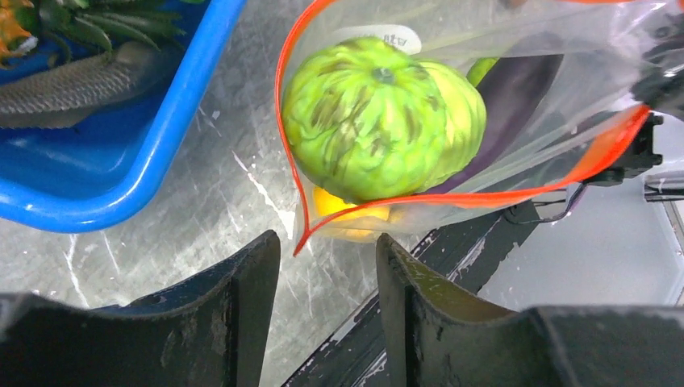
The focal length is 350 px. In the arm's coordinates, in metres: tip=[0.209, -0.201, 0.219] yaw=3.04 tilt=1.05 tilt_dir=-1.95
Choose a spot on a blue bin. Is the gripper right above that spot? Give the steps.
Blue bin: at (81, 172)
Spot straight below the gripper: (239, 232)
Error right in the image ≈ -0.129 m
Error up in the image ≈ 0.046 m
Image right, in the arm's axes = (cos(yaw), sin(yaw)) = (cos(3.04), sin(3.04)) = (-0.995, 0.101)
Image up, in the arm's axes = (-sin(yaw), cos(yaw)) = (-0.101, -0.995)
Move = error right × image right + error up × image up = -0.129 × (-0.995, 0.101) + 0.046 × (-0.101, -0.995) = (0.124, -0.059) m
New position = tip + move = (0.209, -0.201) + (0.124, -0.059) = (0.333, -0.260) m
Distance to move = √(0.124² + (-0.059)²) = 0.137 m
Lined up (within 0.02 m)? 0.137 ≥ 0.02, so no
